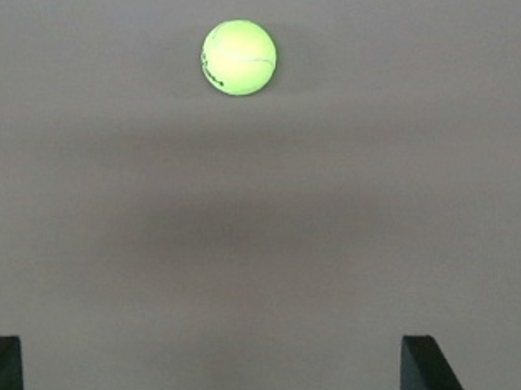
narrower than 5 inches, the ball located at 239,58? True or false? True.
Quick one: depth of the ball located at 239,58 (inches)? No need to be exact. 21 inches or so.
